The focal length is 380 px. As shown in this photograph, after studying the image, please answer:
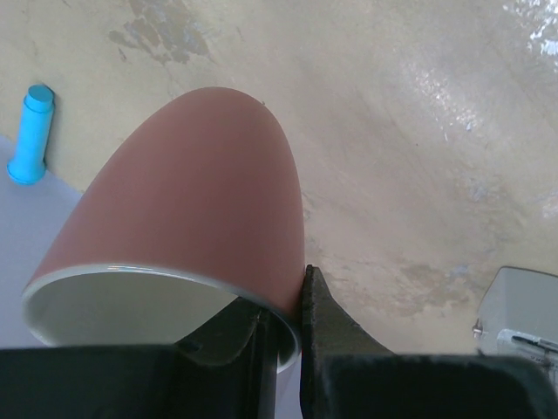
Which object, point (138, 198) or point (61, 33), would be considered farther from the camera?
point (61, 33)

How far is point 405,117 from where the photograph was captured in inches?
11.54

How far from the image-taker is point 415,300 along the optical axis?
1.476 ft

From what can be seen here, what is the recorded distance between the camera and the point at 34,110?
0.490m

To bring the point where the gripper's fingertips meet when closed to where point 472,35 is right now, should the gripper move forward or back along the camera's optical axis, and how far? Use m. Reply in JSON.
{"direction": "forward", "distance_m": 0.084}

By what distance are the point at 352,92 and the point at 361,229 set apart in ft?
0.528

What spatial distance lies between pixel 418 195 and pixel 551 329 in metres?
0.163

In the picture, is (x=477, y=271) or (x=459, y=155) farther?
(x=477, y=271)

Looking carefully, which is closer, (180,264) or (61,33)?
(180,264)

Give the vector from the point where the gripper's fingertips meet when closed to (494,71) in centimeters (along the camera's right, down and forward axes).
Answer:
(14.0, -11.9, 9.1)

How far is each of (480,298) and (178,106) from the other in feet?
1.278

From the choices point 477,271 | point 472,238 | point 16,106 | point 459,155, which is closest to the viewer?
point 459,155

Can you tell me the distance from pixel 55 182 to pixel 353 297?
543 mm

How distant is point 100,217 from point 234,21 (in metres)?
0.258

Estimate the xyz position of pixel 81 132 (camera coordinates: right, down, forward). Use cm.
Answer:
(-26.5, -10.4, 52.9)

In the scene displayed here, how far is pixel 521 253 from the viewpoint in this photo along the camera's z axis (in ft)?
1.080

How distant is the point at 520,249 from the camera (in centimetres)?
32.7

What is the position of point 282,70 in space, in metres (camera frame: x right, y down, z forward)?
(0.003, -0.117, 0.317)

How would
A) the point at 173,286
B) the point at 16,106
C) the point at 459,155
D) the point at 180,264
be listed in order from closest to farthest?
the point at 180,264
the point at 173,286
the point at 459,155
the point at 16,106

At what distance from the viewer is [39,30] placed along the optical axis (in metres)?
0.425

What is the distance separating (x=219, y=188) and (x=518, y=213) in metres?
0.296

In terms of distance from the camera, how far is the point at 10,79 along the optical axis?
20.31 inches

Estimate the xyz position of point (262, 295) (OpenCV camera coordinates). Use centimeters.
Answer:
(-0.4, 2.2, 9.8)

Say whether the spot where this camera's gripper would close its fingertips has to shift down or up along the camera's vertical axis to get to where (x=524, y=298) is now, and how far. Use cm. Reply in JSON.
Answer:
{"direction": "down", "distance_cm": 5.6}

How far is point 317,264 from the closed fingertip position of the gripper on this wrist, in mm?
348

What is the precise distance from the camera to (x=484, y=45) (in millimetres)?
233

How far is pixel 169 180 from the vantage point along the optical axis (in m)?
0.107
